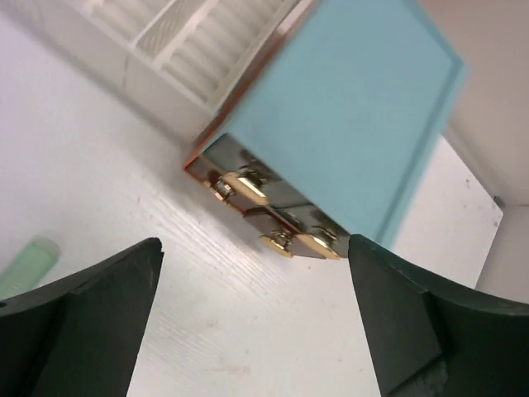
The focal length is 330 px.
Find the distance between the translucent green tube and the camera.
roughly 27.5cm

left/right distance from the fingertips to the translucent green tube
18.8cm to the left

